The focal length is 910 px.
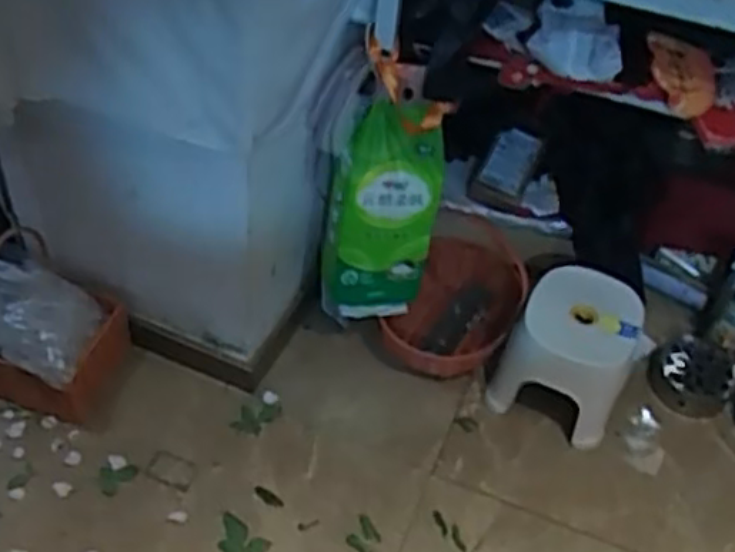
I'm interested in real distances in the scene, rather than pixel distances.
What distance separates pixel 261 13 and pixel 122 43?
18.3 cm

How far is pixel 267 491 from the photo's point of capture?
4.495 feet

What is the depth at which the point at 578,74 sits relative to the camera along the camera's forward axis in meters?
1.26

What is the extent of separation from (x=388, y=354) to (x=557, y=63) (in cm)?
55.1

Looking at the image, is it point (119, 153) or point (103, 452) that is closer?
point (119, 153)

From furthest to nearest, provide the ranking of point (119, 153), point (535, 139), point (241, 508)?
1. point (535, 139)
2. point (241, 508)
3. point (119, 153)

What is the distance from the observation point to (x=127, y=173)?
124.0 centimetres

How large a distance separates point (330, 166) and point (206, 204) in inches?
8.05

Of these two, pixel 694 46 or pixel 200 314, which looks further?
pixel 200 314

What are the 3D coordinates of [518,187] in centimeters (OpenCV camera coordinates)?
(27.3, -15.9, 165.1)

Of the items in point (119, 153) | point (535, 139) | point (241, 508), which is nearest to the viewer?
point (119, 153)

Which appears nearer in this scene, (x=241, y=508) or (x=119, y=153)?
(x=119, y=153)

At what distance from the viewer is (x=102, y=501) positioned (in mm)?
1330

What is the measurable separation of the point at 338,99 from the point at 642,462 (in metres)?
0.79

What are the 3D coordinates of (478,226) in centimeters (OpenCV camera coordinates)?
(20.0, -8.9, 164.1)

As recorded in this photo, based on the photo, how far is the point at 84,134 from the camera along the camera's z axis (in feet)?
3.92

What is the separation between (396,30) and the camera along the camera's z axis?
4.162ft

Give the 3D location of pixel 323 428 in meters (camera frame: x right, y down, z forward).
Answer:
(-0.074, 0.254, 1.507)

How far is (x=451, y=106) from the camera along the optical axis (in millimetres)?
1319

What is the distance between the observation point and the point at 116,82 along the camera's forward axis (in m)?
1.14

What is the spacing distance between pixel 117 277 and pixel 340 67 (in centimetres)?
47.5

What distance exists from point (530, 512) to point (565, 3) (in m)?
0.75

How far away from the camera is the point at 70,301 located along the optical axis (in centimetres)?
137.9
